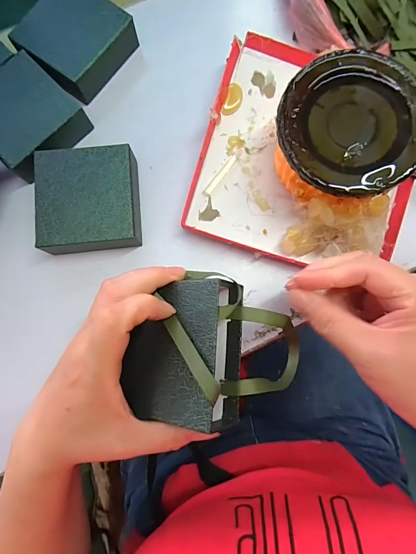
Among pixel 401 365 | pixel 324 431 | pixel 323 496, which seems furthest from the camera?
pixel 324 431

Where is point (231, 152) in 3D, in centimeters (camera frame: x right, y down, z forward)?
(2.4, -12.5, 32.2)

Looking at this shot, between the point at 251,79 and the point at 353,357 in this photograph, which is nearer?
the point at 353,357

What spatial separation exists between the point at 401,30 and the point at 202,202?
28.0cm

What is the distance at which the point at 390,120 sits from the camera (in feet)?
0.833

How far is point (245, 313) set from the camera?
0.773 ft

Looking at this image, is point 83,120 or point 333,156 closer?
point 333,156

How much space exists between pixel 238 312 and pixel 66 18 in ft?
1.122

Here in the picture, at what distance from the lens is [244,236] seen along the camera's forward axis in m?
0.319

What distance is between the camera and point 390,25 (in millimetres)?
330

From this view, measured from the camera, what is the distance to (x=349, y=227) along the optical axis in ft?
0.896

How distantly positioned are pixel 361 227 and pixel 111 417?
0.236m

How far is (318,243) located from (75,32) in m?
0.317

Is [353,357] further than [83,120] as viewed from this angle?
No

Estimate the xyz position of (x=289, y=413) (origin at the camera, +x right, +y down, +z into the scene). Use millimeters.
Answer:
(106, 178, 435)

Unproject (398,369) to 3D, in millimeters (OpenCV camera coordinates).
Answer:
(113, 54, 198)

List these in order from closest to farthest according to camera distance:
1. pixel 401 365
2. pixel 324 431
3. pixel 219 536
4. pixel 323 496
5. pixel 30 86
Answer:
pixel 401 365 < pixel 219 536 < pixel 323 496 < pixel 30 86 < pixel 324 431

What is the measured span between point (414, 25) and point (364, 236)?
255mm

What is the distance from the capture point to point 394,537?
0.209m

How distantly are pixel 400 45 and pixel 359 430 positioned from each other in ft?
1.433

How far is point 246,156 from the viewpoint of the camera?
1.060ft

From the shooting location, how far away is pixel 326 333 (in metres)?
0.217

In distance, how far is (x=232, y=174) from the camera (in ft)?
1.058
